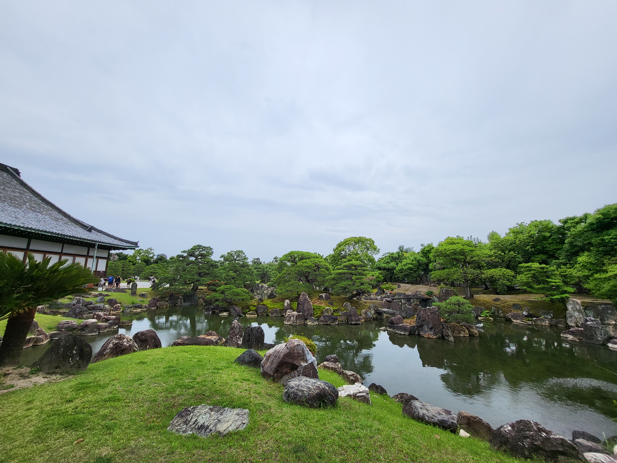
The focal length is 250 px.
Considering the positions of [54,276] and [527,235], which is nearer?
[54,276]

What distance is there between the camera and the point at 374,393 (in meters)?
9.30

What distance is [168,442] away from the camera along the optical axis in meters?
4.01

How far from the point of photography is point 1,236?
12.0 meters

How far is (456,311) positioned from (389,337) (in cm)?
624

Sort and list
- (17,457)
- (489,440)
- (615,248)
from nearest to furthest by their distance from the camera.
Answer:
(17,457)
(489,440)
(615,248)

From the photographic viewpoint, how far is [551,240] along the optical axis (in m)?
32.9

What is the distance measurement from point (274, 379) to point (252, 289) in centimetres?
3669

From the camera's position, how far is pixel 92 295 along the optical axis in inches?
1033

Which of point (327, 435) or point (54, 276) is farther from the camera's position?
point (54, 276)

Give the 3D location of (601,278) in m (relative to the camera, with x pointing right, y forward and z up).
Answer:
(22.36, 19.31, -3.57)

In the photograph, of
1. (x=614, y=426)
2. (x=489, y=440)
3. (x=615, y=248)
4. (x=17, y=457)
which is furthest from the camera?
(x=615, y=248)

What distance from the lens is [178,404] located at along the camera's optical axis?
509cm

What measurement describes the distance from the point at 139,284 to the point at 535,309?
51.9 metres

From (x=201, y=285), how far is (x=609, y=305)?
148ft

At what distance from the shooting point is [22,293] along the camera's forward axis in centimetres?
602

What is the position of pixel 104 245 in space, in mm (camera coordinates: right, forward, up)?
(-12825, 15898, -878)

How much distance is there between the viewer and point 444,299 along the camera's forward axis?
30.9 m

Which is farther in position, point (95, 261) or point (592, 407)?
point (95, 261)

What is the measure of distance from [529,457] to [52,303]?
29.7 m

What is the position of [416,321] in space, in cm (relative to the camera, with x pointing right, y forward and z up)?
(939, 2197, -778)

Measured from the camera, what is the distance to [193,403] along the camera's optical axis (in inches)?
204

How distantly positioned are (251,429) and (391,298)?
122 ft
